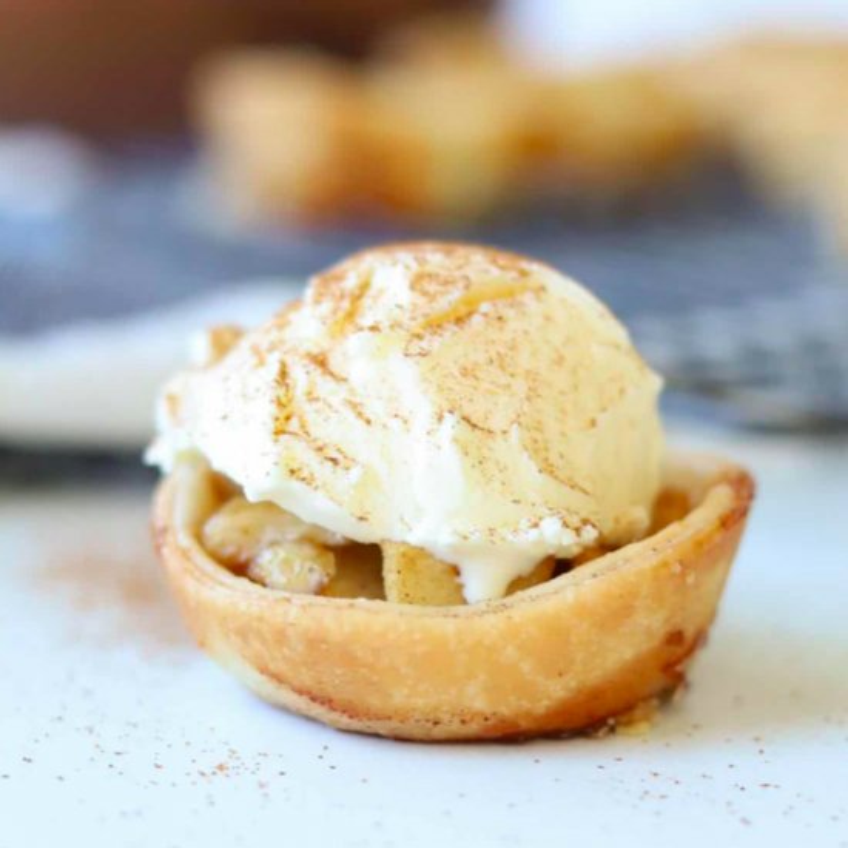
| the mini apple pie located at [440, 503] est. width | 6.8 centimetres. |
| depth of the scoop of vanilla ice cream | 29.0 centimetres. |
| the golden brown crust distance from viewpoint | 28.1 centimetres. |
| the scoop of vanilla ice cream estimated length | 5.9 centimetres. |
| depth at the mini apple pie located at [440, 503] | 28.5 centimetres. |
